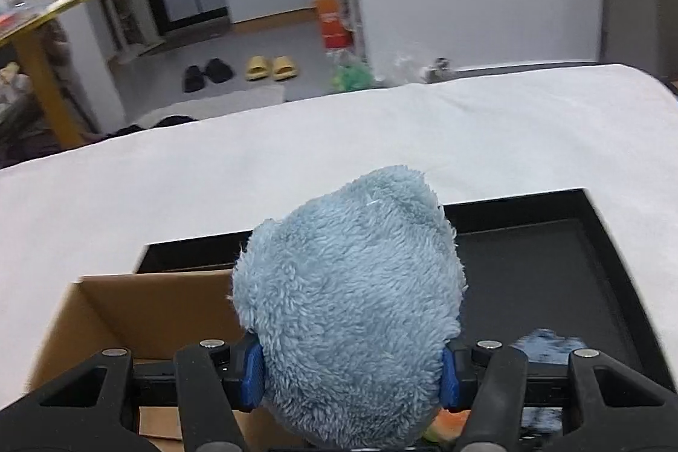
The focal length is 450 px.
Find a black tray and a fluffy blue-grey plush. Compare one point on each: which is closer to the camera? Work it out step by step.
Black tray: at (570, 252), depth ≈ 33.8 cm
Fluffy blue-grey plush: at (349, 300), depth ≈ 11.4 cm
Depths: 11.4 < 33.8
Answer: fluffy blue-grey plush
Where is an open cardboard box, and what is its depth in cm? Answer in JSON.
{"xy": [145, 313], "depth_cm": 27.4}
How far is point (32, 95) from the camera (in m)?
1.197
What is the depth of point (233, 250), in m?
0.391
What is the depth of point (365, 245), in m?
0.121
